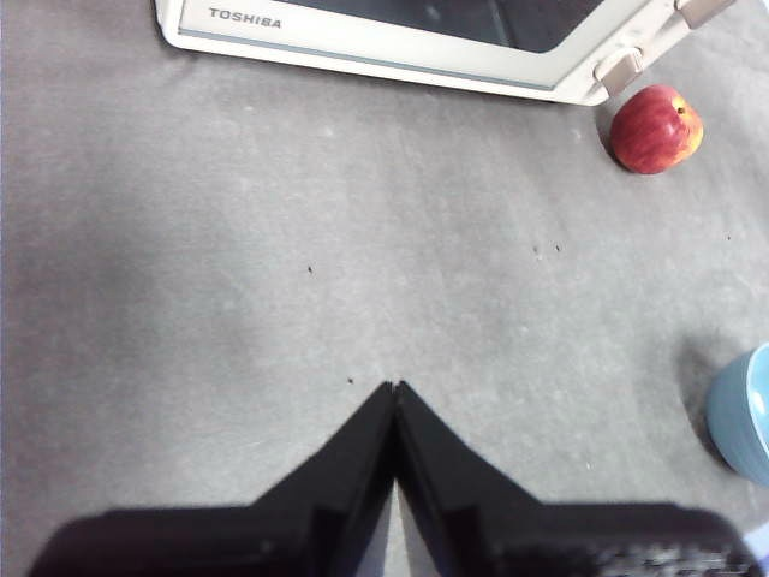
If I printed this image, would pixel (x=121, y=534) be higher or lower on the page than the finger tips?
Pixel (x=121, y=534) is lower in the image.
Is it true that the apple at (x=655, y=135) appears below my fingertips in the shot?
No.
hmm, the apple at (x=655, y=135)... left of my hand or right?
Going by the photo, right.
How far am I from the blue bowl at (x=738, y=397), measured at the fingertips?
It measures 38.3 cm.
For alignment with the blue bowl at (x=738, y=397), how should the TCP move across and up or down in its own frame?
Go 25.8 cm to the right and 14.8 cm down.
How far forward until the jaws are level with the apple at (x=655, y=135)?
Estimated 38.2 cm.
